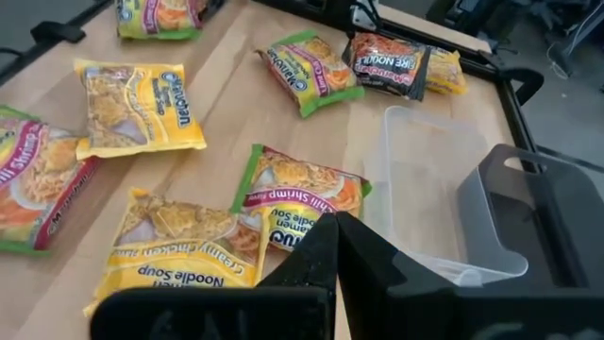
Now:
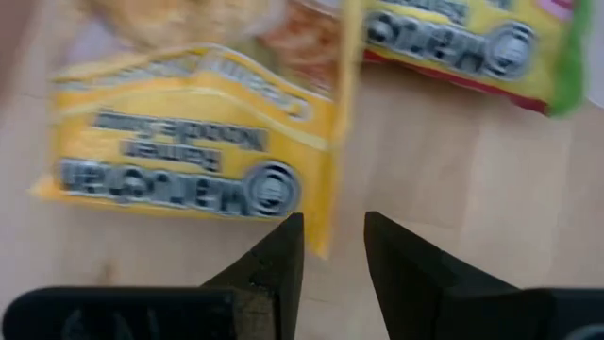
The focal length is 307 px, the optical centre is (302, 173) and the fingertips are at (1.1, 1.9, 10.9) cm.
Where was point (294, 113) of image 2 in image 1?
[237, 271]
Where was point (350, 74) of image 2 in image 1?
[263, 255]
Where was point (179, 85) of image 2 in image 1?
[185, 256]
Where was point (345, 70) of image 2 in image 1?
[262, 253]
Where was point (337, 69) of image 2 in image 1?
[258, 253]
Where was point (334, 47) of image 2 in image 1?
[257, 243]
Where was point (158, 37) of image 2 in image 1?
[177, 233]
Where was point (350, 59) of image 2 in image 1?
[264, 249]
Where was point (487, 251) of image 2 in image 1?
out of view
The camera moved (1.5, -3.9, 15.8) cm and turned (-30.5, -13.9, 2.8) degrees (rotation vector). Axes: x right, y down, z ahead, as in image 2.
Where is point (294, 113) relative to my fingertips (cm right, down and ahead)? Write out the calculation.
In image 1: (237, 271)
Lens distortion: small
With the camera's turn undone = (237, 271) rotated by (30.5, 13.9, -2.8) degrees = (315, 103)
Shift in x = 315 - 294 = 21 px
Pixels from centre = 315 - 302 = 13 px
Depth = (focal length * move right - pixels from centre * move ahead) / shift = (307 * 1.5 - 13 * 15.8) / 21 = (460.5 - 205.4) / 21 = 255.1 / 21 = 12.1 cm
Right of the camera = (x - centre x) * depth / focal length = (294 - 302) * 12.1 / 307 = -0.3 cm
Down from the camera = (y - centre y) * depth / focal length = (113 - 173) * 12.1 / 307 = -2.4 cm
Offset = (right, down, depth) - fingertips = (-0.3, -2.4, 12.1) - (1.1, 1.9, 10.9) = (-1.4, -4.3, 1.2) cm
If I closed now, would that point be between the fingertips? no
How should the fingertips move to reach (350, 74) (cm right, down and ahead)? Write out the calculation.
In image 1: (263, 255)
Lens distortion: small
With the camera's turn undone = (263, 255) rotated by (30.5, 13.9, -2.8) degrees = (340, 87)
Shift in y = 87 - 74 = 13 px
Pixels from centre = 87 - 173 = -86 px
Depth = (focal length * move down - pixels from centre * move ahead) / shift = (307 * (-3.9) - (-86) * 15.8) / 13 = (-1197.3 - (-1358.8)) / 13 = 161.5 / 13 = 12.4 cm
Right of the camera = (x - centre x) * depth / focal length = (350 - 302) * 12.4 / 307 = 1.9 cm
Down from the camera = (y - centre y) * depth / focal length = (74 - 173) * 12.4 / 307 = -4.0 cm
Offset = (right, down, depth) - fingertips = (1.9, -4.0, 12.4) - (1.1, 1.9, 10.9) = (0.8, -5.9, 1.5) cm
If I closed now, would that point be between the fingertips? no
